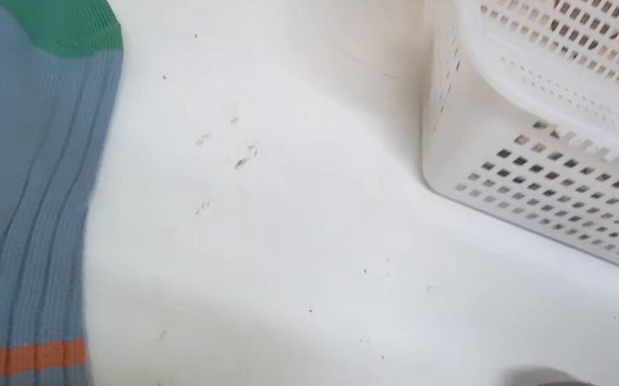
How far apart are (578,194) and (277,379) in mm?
198

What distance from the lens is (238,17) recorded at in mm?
370

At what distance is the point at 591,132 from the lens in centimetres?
24.1

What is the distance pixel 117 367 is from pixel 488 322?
20.3 cm

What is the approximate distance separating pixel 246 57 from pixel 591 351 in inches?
11.03

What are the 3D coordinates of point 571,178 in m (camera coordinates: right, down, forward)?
(0.143, -0.005, 0.285)

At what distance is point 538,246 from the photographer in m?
0.348

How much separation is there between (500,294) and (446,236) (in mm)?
47

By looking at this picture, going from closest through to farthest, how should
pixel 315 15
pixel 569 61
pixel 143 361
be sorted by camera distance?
pixel 143 361 → pixel 315 15 → pixel 569 61

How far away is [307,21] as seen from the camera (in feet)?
1.301

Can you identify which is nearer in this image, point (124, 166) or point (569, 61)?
point (124, 166)

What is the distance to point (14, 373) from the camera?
7.40 inches

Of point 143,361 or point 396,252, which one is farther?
point 396,252

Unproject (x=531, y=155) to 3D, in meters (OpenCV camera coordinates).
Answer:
(0.117, -0.017, 0.277)

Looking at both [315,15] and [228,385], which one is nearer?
[228,385]

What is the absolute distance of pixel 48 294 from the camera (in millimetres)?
208

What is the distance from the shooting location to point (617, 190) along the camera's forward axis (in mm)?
285

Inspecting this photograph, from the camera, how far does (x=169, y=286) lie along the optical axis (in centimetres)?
23.7

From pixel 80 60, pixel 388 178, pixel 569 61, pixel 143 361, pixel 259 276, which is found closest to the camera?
pixel 143 361

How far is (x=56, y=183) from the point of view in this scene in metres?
0.239

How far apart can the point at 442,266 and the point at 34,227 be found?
0.217 meters

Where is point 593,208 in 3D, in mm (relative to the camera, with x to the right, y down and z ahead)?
(170, 11, 310)
